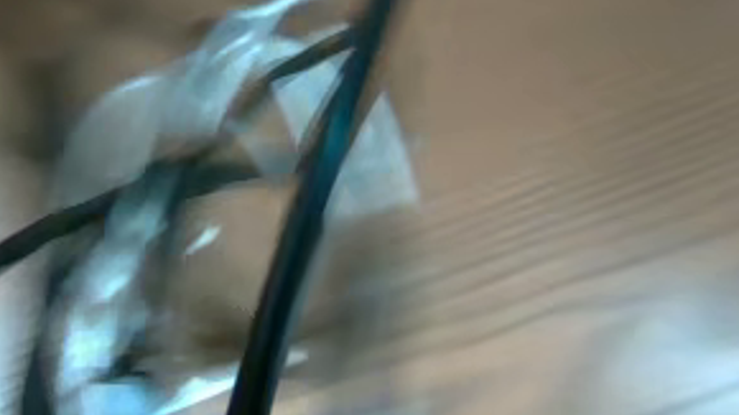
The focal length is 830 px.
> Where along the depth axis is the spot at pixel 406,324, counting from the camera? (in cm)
~28.6 centimetres.
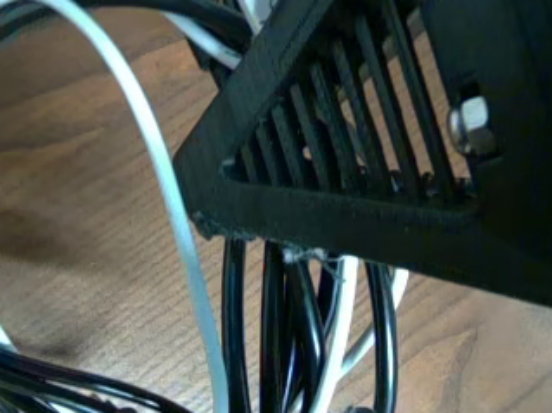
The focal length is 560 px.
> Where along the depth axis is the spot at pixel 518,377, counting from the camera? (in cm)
~30.6 centimetres.
